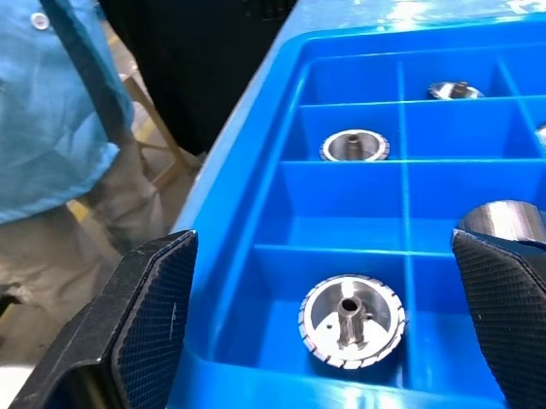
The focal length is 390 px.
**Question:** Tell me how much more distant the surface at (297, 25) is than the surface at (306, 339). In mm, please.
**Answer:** 280 millimetres

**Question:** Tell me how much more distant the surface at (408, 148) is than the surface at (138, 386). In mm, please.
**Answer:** 140 millimetres

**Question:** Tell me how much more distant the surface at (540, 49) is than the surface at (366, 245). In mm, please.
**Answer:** 33 millimetres

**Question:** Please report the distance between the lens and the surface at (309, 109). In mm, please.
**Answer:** 206 millimetres

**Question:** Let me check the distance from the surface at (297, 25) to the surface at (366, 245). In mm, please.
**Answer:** 313 millimetres

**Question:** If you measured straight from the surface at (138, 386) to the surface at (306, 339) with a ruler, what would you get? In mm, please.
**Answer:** 69 millimetres

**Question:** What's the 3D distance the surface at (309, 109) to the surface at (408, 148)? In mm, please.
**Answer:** 58 millimetres

